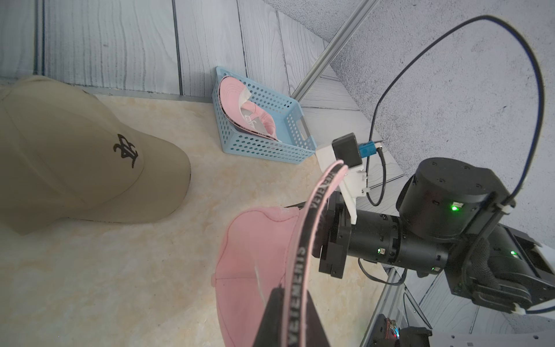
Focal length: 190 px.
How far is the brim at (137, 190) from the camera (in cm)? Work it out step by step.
Actual size ≈ 16.2 cm
Edge pixels: (118, 222), (167, 142)
Apparent size = √((167 - 118)² + (222 - 142)²) = 94 px
Distance = focal length × actual size / apparent size = 190 × 16.2 / 94 = 32.7 cm
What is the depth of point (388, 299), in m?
0.598
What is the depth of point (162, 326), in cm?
27.3
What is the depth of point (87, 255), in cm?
26.0
